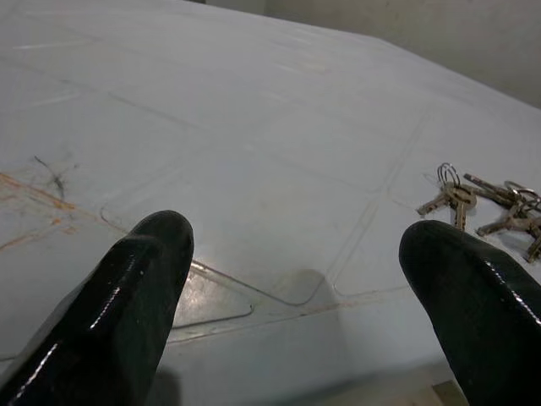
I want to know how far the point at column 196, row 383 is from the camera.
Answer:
9.9 cm.
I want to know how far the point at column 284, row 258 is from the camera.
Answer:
14.8 cm.
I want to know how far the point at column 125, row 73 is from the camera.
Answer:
27.9 cm.
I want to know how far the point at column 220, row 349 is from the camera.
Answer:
10.9 cm.
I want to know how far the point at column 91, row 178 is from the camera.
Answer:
16.2 cm.
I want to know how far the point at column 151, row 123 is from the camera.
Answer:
22.0 cm.
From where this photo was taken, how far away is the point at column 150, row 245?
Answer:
7.4 cm.
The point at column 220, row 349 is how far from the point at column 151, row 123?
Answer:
16.0 cm.
